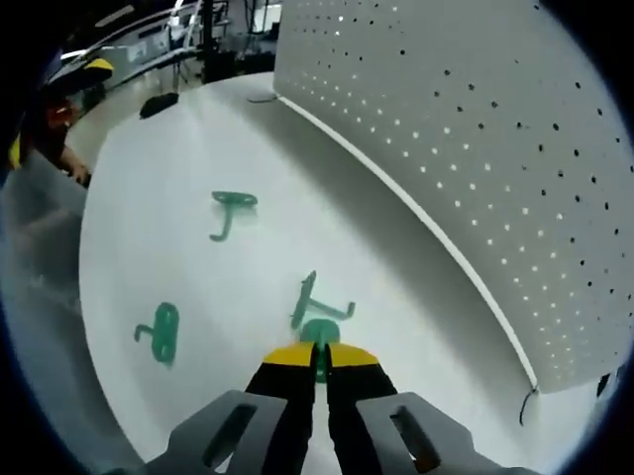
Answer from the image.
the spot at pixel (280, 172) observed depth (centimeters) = 22
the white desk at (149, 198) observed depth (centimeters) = 18
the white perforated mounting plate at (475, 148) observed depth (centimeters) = 13
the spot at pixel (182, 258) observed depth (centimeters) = 15
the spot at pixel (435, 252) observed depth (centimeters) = 20
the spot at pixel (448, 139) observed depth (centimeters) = 15
